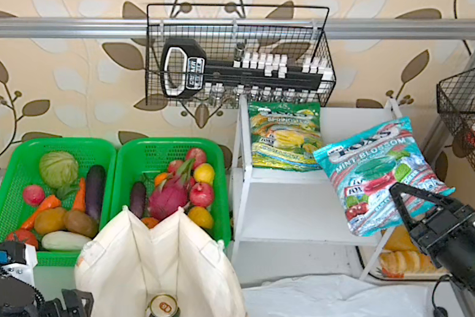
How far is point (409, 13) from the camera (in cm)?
91.9
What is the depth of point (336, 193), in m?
0.63
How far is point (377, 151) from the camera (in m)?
0.61
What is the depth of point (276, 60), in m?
0.82
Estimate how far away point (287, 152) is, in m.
0.76
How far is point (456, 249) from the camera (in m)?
0.50
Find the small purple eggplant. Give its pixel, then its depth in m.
(138, 192), 1.143 m
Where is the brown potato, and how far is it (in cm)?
(78, 222), 103.5 cm
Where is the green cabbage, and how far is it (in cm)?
(59, 168), 113.0 cm
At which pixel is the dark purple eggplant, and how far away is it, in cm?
(95, 177), 116.3 cm
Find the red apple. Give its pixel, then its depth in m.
(201, 194), 1.084 m
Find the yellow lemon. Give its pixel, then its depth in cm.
(203, 173), 111.4 cm
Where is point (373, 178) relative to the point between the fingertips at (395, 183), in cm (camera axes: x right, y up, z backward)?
-2.1, 0.7, -1.6
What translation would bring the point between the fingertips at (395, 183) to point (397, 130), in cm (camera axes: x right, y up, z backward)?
2.5, 7.6, -4.5
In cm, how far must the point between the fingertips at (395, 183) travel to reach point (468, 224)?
10.2
